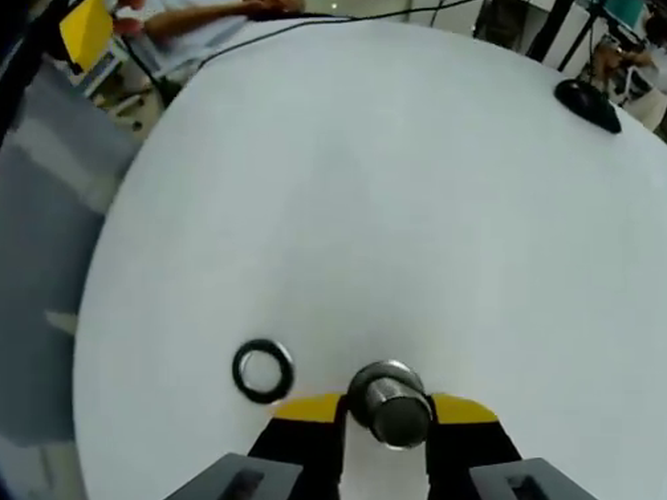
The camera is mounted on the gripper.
more distant: the surface at (x=383, y=112) or the surface at (x=531, y=443): the surface at (x=383, y=112)
the surface at (x=374, y=271) camera distance: 15.0 centimetres
camera range to the surface at (x=544, y=447): 10.0 centimetres
camera range to the surface at (x=610, y=199): 16.0 centimetres
the surface at (x=610, y=199) ↔ the surface at (x=383, y=112) distance: 22.1 centimetres
